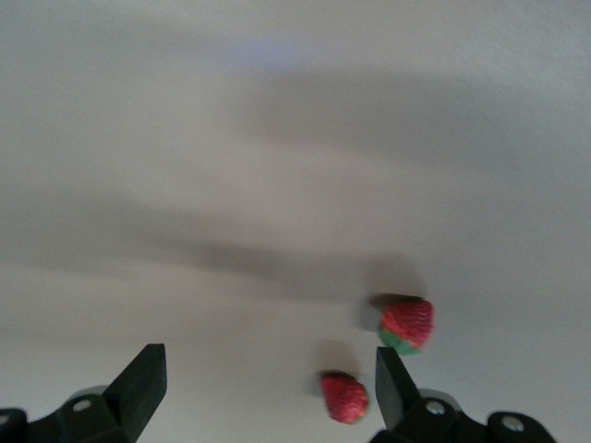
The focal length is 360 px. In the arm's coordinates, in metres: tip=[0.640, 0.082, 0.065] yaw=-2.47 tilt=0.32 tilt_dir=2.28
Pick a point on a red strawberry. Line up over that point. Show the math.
Red strawberry: at (343, 392)
Where the gripper would land: (278, 271)
Gap right in the picture ≈ 0.044 m
Gap up in the picture ≈ -0.095 m
Picture right, in the arm's axes = (cos(yaw), sin(yaw)) = (cos(-2.47), sin(-2.47)) = (-0.783, -0.622)
Picture up, in the arm's axes = (-sin(yaw), cos(yaw)) = (0.622, -0.783)
Move = gap right · picture right + gap up · picture up = 0.044 · (-0.783, -0.622) + (-0.095) · (0.622, -0.783) = (-0.094, 0.047) m
Goal = tip + move = (0.640, 0.082) + (-0.094, 0.047) = (0.546, 0.129) m
Length of the move = √((-0.094)² + 0.047²) = 0.105 m
Lined up before the move (within 0.02 m)? 0.105 ≥ 0.02, so no
